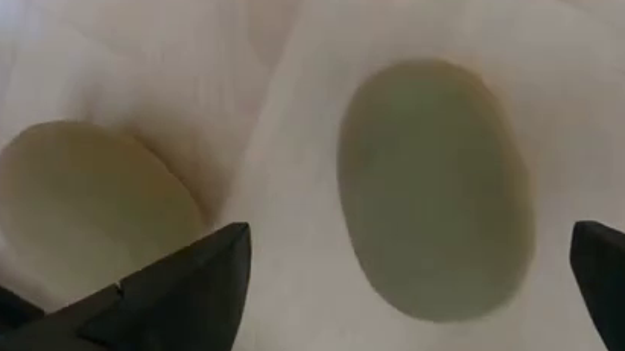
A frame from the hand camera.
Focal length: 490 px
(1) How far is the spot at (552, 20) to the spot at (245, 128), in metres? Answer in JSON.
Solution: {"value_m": 0.109}
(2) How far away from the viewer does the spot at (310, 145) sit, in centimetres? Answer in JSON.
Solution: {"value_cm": 17.6}
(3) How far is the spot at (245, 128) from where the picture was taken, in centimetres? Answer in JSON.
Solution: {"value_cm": 18.3}
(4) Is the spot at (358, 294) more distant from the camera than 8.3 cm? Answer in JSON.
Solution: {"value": true}
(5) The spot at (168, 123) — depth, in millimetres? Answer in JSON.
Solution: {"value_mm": 194}
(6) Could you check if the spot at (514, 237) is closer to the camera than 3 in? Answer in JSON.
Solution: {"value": false}
